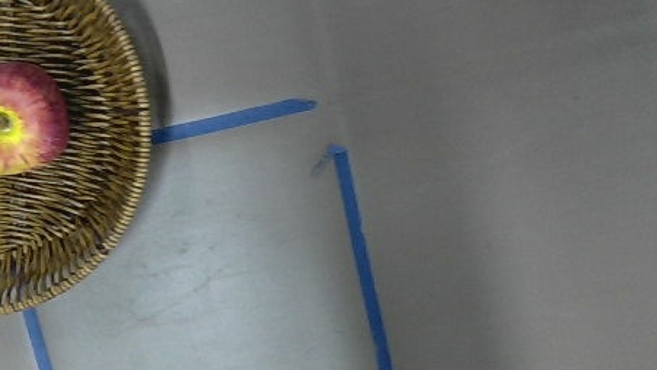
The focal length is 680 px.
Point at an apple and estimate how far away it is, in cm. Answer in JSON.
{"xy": [6, 109], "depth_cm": 38.8}
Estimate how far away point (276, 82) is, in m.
0.446
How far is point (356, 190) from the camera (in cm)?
45.9
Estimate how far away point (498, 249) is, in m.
0.464
